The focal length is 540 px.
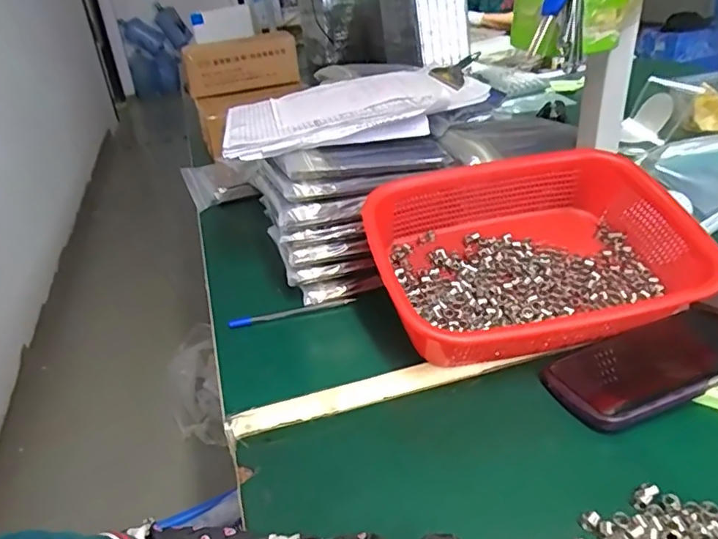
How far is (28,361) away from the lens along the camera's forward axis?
6.070 feet

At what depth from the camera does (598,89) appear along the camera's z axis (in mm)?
577

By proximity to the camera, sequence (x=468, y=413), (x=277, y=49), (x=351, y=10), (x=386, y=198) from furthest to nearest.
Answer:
1. (x=351, y=10)
2. (x=277, y=49)
3. (x=386, y=198)
4. (x=468, y=413)

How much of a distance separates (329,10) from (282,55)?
3.161 ft

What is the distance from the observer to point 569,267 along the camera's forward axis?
55.4 cm

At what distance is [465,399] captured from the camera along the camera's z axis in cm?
45.8

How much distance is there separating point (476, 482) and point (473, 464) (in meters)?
0.013

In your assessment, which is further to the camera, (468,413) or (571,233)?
(571,233)

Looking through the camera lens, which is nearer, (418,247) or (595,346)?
(595,346)

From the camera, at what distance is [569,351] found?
19.26 inches

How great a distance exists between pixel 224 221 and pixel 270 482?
57.7 centimetres

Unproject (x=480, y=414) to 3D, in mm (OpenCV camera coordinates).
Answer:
(98, 118, 448)

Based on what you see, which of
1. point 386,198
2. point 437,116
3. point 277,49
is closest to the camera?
point 386,198

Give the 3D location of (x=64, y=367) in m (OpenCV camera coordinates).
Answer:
(-1.063, 0.354, 1.876)

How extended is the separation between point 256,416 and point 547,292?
0.971 ft

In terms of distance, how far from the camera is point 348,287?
619mm

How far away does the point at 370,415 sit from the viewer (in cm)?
45.6

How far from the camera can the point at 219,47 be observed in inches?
49.67

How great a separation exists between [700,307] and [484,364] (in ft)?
0.650

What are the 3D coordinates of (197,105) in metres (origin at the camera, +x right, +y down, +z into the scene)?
(-0.405, -0.413, 1.331)

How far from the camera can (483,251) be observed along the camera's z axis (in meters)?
0.572

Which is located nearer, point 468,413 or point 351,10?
point 468,413

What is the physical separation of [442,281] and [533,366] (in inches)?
4.55
